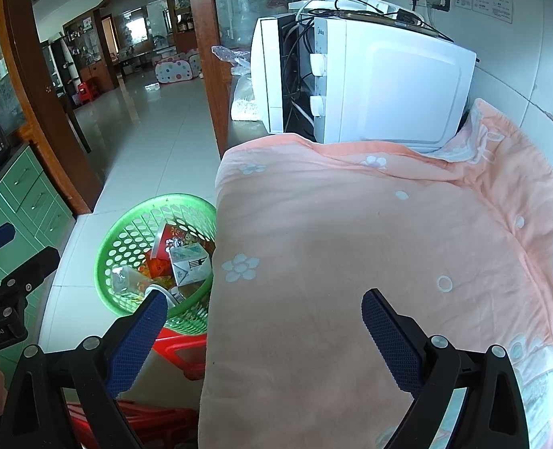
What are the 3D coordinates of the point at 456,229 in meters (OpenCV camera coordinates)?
(0.255, 0.008, 0.279)

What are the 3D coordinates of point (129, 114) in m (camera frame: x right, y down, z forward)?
(-1.720, -1.303, 2.301)

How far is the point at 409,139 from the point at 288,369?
357mm

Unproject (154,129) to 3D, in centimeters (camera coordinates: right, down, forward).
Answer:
(-111.1, -87.0, 193.3)

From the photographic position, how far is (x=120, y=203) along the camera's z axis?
1328 mm

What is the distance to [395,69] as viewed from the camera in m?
0.247

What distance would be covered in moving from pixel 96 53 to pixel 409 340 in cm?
522.4

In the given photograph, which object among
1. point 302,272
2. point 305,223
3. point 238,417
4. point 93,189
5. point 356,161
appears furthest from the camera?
point 93,189

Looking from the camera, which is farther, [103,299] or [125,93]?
[125,93]

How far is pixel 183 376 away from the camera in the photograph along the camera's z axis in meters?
0.755

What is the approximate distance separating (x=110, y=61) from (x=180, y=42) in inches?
54.09

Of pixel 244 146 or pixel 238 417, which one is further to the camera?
pixel 244 146

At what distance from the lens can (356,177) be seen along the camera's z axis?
1.127 feet

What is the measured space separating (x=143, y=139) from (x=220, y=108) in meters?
1.276

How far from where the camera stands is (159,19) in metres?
3.100

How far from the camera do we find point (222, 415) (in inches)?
6.40

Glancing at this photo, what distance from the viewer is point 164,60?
108.19 inches

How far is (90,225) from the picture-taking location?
122.8 centimetres

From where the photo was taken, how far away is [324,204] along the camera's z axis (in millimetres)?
314

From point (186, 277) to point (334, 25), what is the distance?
0.387 metres

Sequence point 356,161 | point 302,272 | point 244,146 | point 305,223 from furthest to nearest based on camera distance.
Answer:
point 244,146 > point 356,161 > point 305,223 > point 302,272

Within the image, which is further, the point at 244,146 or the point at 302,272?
the point at 244,146
